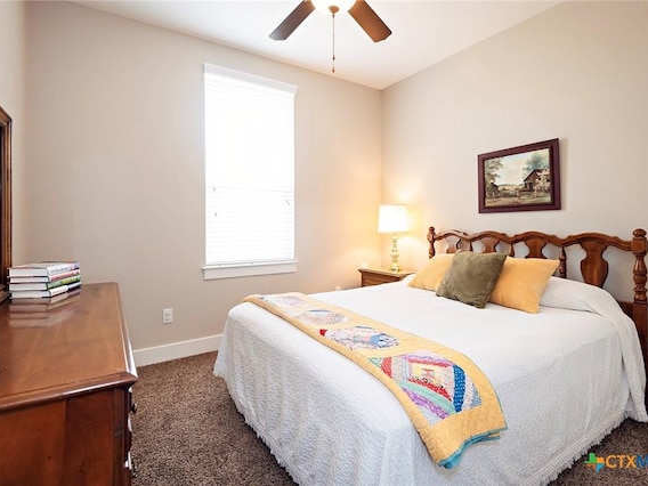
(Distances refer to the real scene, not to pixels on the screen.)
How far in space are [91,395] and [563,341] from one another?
1.92 metres

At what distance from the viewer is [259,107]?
332 centimetres

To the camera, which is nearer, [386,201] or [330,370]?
[330,370]

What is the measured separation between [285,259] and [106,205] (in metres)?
1.63

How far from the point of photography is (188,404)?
7.33ft

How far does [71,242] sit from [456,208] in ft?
10.7

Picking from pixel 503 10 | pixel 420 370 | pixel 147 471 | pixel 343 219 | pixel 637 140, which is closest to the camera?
pixel 420 370

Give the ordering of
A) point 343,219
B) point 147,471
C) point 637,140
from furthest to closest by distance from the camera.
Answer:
point 343,219 > point 637,140 > point 147,471

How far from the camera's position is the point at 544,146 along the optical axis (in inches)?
105

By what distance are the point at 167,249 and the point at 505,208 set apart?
9.43 ft

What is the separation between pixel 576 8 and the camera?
8.18 feet

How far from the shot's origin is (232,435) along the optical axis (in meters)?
1.91

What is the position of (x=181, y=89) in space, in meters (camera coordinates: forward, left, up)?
(2.93, 1.22, 1.31)

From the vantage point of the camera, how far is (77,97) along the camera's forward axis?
2532 millimetres

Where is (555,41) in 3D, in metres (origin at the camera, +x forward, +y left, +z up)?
(2.62, -1.72, 1.50)

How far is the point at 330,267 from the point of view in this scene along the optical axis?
3834 mm

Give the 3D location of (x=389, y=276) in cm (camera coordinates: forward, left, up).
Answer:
(350, -66, -34)

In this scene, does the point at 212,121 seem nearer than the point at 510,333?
No

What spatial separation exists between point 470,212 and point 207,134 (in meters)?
2.50

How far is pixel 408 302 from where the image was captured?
2354mm

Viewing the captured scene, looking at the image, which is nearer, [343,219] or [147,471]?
[147,471]

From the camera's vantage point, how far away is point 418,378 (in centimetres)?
123

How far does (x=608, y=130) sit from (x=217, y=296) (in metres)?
3.25
